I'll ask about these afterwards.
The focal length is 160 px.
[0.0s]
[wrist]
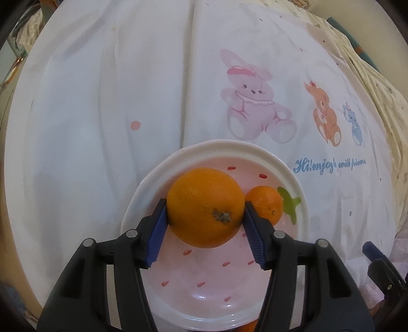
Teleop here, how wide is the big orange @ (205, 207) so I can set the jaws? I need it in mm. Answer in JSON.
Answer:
{"result_mm": 54}
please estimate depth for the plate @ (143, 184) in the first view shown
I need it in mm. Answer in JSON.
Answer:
{"result_mm": 118}
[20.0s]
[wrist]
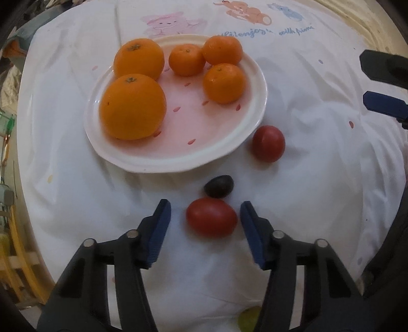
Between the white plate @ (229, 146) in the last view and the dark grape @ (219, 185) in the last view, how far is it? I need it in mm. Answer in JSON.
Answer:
{"result_mm": 32}
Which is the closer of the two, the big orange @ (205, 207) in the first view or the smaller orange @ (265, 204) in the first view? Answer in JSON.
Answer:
{"result": "big orange"}
